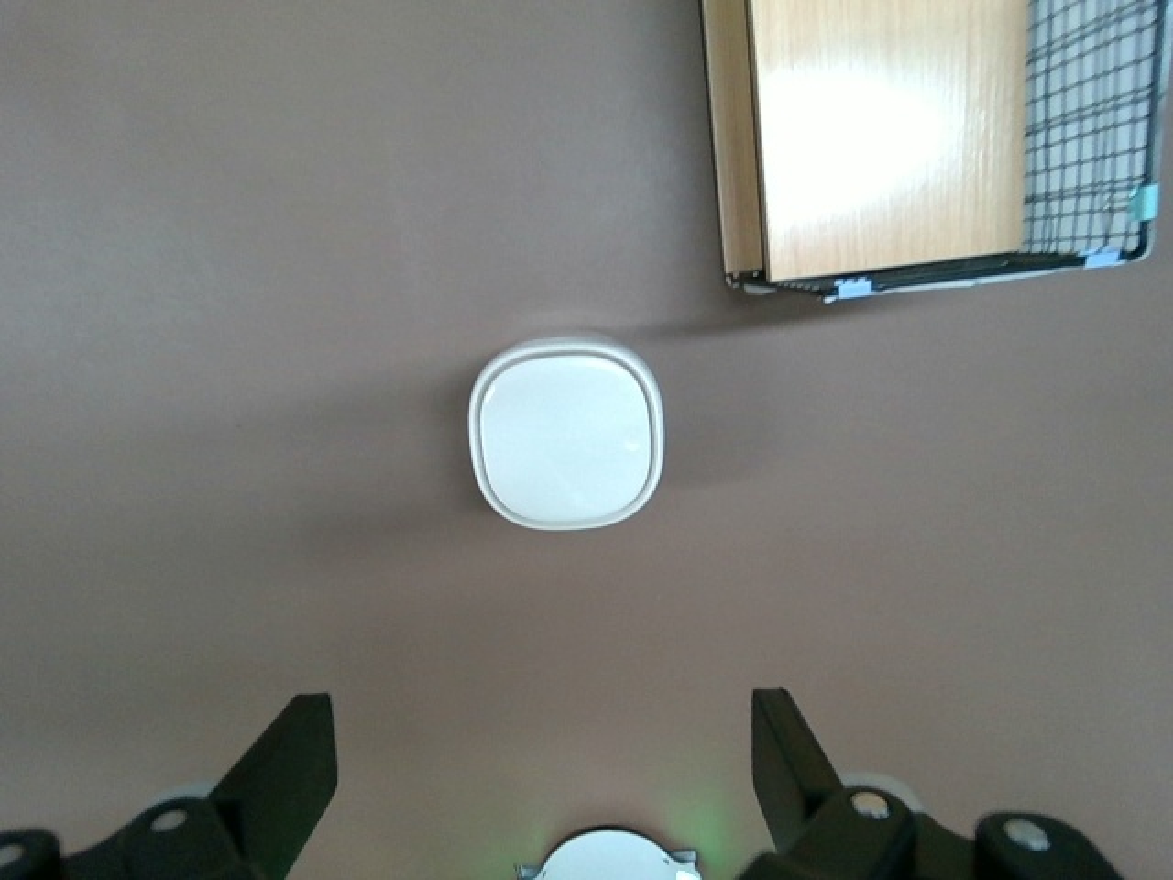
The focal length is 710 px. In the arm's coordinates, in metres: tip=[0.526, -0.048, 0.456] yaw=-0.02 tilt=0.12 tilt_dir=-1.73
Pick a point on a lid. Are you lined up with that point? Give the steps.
Lid: pixel (565, 431)
Spot straight below the gripper: (589, 400)
Offset right in the picture ≈ -0.017 m
Offset up in the picture ≈ -0.021 m
Picture right, in the arm's axes = (cos(yaw), sin(yaw)) = (cos(-0.02), sin(-0.02)) = (1.000, -0.020)
Picture up, in the arm's axes = (-sin(yaw), cos(yaw)) = (0.020, 1.000)
Move = offset right × picture right + offset up × picture up = -0.017 × (1.000, -0.020) + (-0.021) × (0.020, 1.000) = (-0.017, -0.021) m
Target = tip + move = (0.526, -0.048) + (-0.017, -0.021) = (0.509, -0.069) m
Distance to move = √((-0.017)² + (-0.021)²) = 0.027 m
Lined up (within 0.02 m)? 0.027 ≥ 0.02, so no
